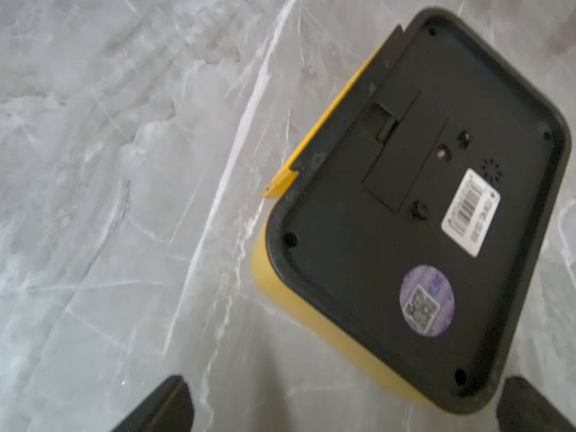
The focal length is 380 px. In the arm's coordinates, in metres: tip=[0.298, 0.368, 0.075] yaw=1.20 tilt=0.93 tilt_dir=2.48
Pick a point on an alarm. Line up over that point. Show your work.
Alarm: at (361, 252)
Spot straight below the gripper: (285, 383)
Error right in the picture ≈ 0.015 m
Error up in the picture ≈ 0.041 m
Picture right, in the arm's axes = (cos(yaw), sin(yaw)) = (cos(1.20), sin(1.20)) = (0.362, 0.932)
Picture up, in the arm's axes = (-sin(yaw), cos(yaw)) = (-0.932, 0.362)
Move = error right × picture right + error up × picture up = 0.015 × (0.362, 0.932) + 0.041 × (-0.932, 0.362) = (-0.033, 0.029) m
New position = tip + move = (0.298, 0.368) + (-0.033, 0.029) = (0.265, 0.397) m
Distance to move = √((-0.033)² + 0.029²) = 0.044 m
Lined up before the move (within 0.02 m)? 0.044 ≥ 0.02, so no
